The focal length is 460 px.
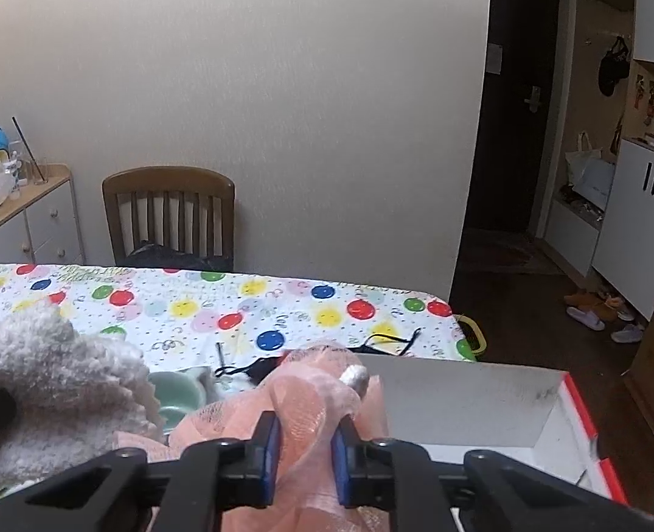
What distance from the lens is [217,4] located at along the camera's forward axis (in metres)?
1.092

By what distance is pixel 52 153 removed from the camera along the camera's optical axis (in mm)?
1230

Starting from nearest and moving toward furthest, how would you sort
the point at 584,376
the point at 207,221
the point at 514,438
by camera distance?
the point at 514,438
the point at 207,221
the point at 584,376

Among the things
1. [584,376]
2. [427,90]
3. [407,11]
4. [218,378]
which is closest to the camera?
[218,378]

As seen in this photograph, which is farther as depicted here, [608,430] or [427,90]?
[608,430]

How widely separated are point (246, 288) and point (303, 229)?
0.726 meters

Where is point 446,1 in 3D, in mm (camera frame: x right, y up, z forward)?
(342, 762, 1107)

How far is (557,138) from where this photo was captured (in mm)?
2632

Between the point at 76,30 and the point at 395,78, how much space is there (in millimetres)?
951

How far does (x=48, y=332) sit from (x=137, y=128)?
1227 mm

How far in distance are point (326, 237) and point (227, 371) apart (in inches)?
36.55

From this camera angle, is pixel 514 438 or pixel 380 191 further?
pixel 380 191

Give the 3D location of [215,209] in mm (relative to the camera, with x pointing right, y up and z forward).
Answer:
(-323, 169, 1288)

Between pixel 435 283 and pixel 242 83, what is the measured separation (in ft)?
2.899

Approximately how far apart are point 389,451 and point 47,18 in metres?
1.514

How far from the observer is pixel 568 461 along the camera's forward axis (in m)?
0.333

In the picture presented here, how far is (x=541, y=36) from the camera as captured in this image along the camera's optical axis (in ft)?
8.093

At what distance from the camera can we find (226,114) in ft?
4.050

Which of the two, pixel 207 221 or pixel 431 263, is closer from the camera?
pixel 207 221

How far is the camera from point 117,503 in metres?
0.068

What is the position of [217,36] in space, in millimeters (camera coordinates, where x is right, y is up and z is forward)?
(-296, 651, 1132)

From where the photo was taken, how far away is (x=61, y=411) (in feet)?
0.568

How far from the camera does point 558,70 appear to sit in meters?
2.513
